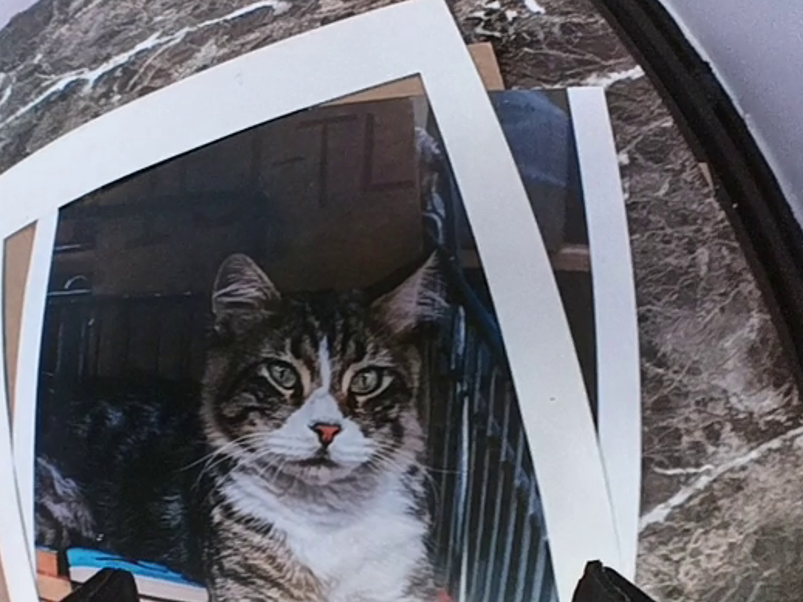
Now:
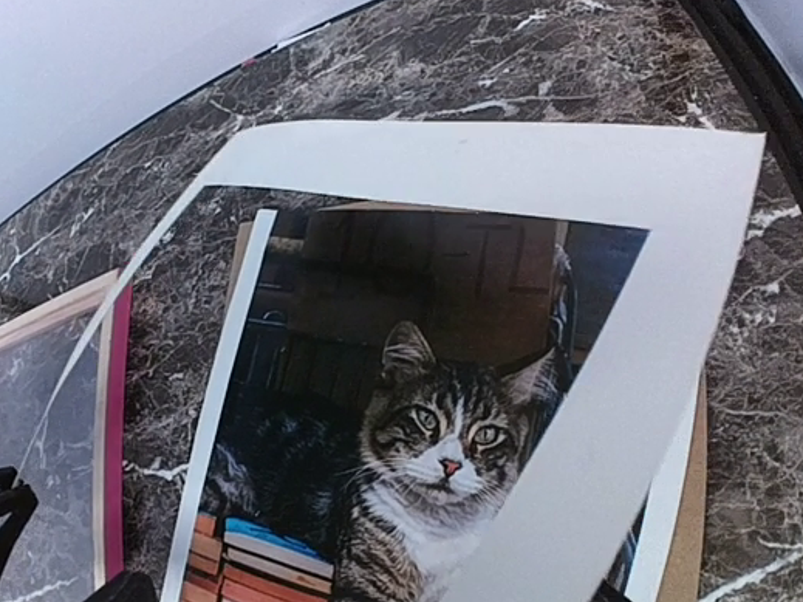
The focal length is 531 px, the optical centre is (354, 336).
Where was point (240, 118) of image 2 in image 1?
[2, 76]
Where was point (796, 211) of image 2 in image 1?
[637, 72]
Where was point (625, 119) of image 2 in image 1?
out of view
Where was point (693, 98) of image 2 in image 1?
out of view
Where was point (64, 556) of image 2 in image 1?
out of view
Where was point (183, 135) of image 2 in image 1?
out of view
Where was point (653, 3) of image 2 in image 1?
out of view
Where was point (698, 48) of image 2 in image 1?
out of view
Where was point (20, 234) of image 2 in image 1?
out of view
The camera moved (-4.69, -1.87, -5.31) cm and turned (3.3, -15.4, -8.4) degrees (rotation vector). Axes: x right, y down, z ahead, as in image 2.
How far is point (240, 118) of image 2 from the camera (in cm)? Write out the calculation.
In image 1: (2, 76)
Lens distortion: too large to triangulate
Estimated depth ≈ 43.9 cm
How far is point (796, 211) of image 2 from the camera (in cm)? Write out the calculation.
In image 1: (637, 72)
Lens distortion: too large to triangulate
Estimated depth ≈ 21.6 cm
